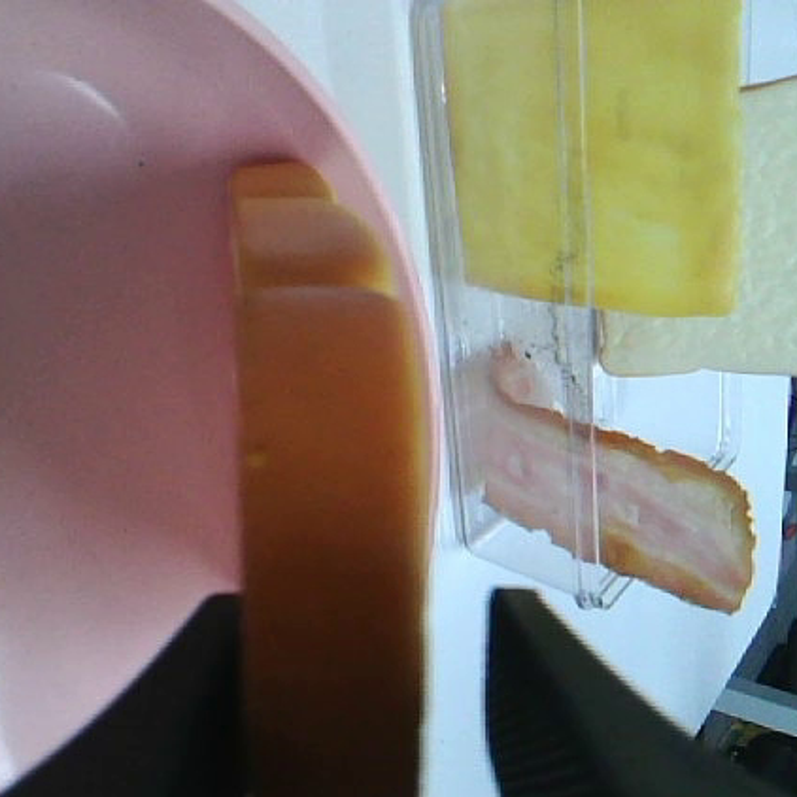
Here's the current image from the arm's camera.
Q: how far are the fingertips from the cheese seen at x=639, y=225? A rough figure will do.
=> 15cm
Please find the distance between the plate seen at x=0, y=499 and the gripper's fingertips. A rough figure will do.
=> 9cm
